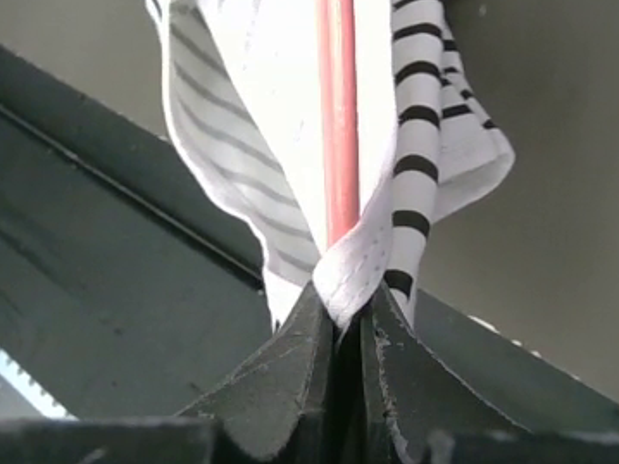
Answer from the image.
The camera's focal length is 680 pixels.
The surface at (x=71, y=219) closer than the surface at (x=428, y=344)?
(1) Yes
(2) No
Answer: 2
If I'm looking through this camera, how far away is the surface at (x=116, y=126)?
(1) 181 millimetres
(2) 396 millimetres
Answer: 2
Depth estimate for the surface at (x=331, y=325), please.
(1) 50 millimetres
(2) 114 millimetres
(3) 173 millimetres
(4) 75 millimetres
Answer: 2
